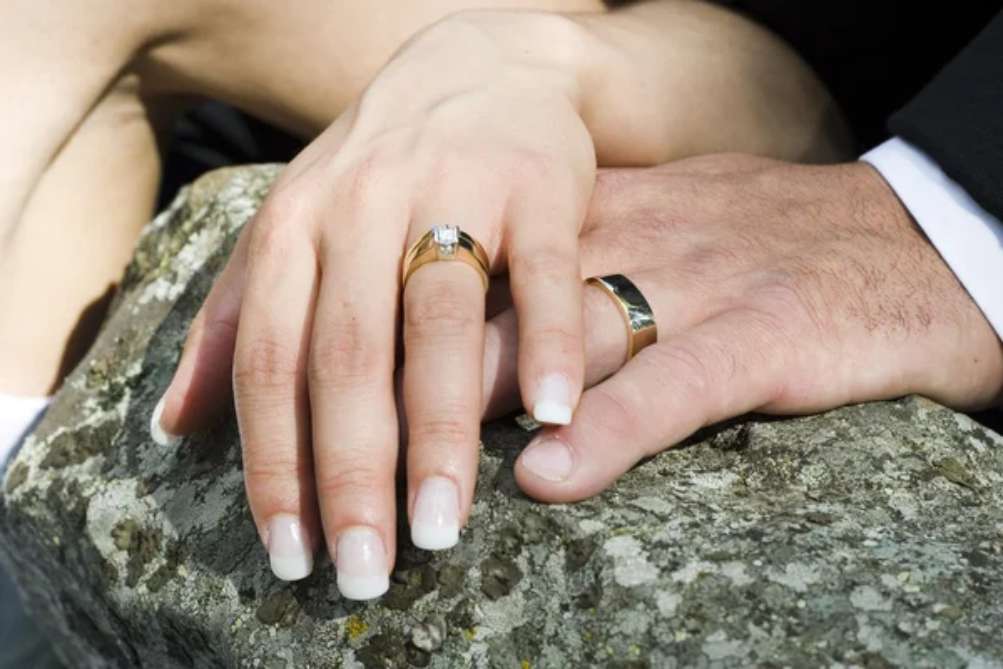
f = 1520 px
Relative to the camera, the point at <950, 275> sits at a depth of 43.5 cm.
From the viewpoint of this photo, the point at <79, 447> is 46.8 cm away.
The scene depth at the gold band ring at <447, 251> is 38.4 cm.
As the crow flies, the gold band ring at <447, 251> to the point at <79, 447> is 15.4 cm.
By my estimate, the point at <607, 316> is 39.4 cm from the camera.
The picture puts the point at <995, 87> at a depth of 44.2 cm.
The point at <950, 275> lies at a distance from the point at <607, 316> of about 10.9 cm.
